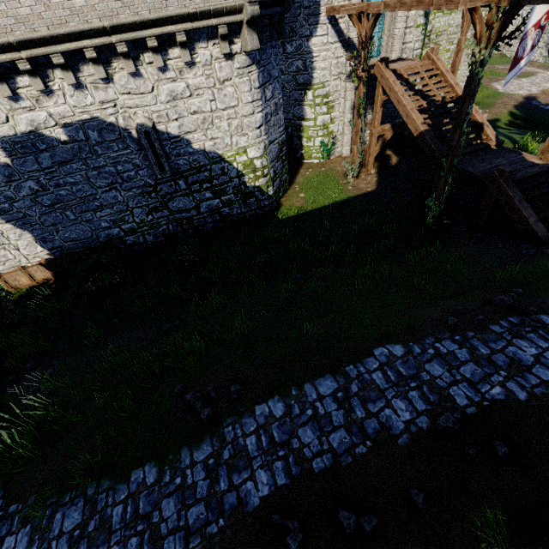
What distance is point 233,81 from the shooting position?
1114 centimetres

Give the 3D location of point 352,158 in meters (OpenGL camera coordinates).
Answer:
(4.41, 6.53, -15.42)

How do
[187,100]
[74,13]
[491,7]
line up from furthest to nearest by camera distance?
[187,100] > [74,13] > [491,7]

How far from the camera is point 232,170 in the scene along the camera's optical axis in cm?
1341

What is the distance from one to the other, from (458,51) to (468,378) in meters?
17.3

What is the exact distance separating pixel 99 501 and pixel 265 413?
12.2 feet

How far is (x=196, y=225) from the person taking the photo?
14.6 m

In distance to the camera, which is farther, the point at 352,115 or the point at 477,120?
the point at 352,115

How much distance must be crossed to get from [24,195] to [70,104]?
420cm

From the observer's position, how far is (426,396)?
506 cm

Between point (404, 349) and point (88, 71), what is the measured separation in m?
13.1

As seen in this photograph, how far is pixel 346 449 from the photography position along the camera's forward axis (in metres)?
4.81

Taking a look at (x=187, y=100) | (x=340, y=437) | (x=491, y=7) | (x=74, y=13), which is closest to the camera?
(x=340, y=437)

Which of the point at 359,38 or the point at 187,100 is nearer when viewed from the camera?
the point at 187,100

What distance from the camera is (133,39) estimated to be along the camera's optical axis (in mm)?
9094

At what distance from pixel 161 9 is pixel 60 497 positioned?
1356 centimetres

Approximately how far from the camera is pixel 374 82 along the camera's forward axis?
56.2 ft

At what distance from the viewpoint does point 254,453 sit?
204 inches

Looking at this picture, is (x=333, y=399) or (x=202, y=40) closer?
(x=333, y=399)

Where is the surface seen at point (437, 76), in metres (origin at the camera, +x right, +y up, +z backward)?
(8.42, 10.25, -14.23)

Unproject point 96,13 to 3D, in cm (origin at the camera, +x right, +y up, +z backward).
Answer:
(-543, 797, -838)

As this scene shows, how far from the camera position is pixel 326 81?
16.1 m

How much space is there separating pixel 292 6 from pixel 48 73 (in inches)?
480
